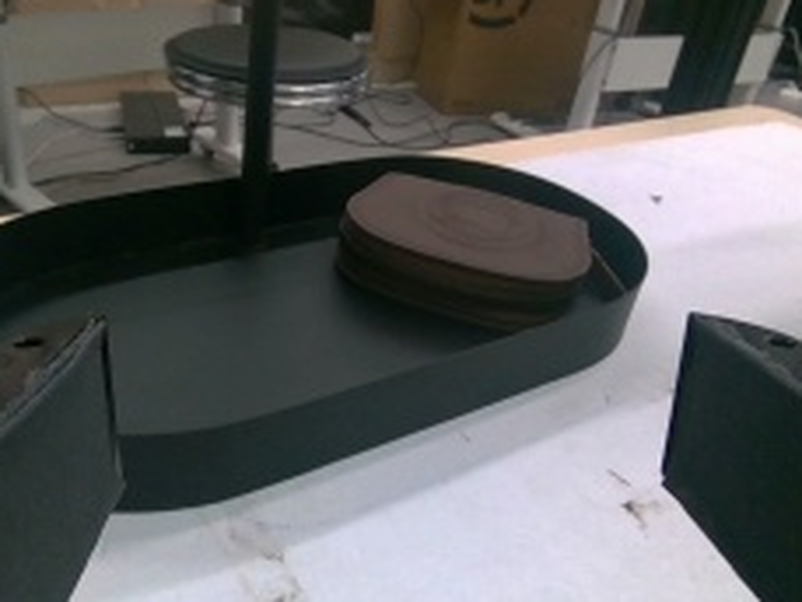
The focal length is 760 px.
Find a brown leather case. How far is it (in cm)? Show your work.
Location: (467, 253)
Opposite edges: (344, 218), (576, 284)
Size in pixels = sqrt((576 - 344)^2 + (284 - 218)^2) = 241 px
True size: about 10.1 cm
Depth = focal length * true size / size in pixels = 760 * 10.1 / 241 = 31.9 cm
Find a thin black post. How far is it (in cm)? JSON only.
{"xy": [260, 141], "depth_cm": 33.1}
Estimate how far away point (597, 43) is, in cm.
219.4
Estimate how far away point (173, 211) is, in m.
0.339
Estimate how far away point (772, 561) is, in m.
0.086
